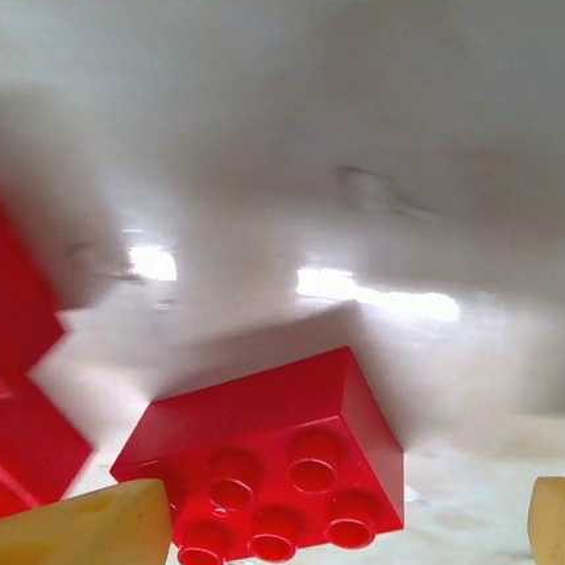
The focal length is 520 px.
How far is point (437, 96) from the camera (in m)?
0.07
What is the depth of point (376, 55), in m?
0.07
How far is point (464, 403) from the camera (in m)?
0.10
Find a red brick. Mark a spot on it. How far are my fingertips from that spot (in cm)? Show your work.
Where the fingertips would meet: at (351, 503), depth ≈ 9.3 cm
Red brick: at (271, 466), depth ≈ 9.4 cm
Ahead = object depth − fingertip depth = 9.4 − 9.3 = 0.1 cm
Right of the fingertips ≈ -1.4 cm
Down from the fingertips ≈ -0.6 cm
Straight-line distance = √(ahead² + right² + down²) = √(0.1² + (-1.4)² + (-0.6)²) = 1.5 cm
